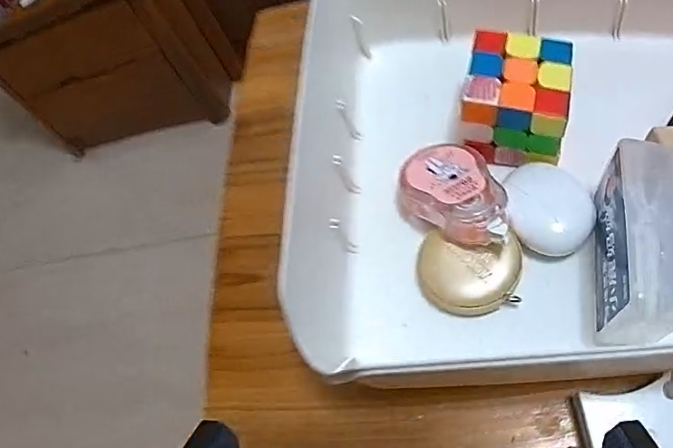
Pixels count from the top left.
I'm wondering whether the colourful puzzle cube at pixel (x=516, y=86) is less wide than 30 mm. Return JSON.
Answer: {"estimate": false}
How far from the camera would you say the gold compact at pixel (x=461, y=278) is? In millimetres, please. Return JSON.
Answer: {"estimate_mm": 275}
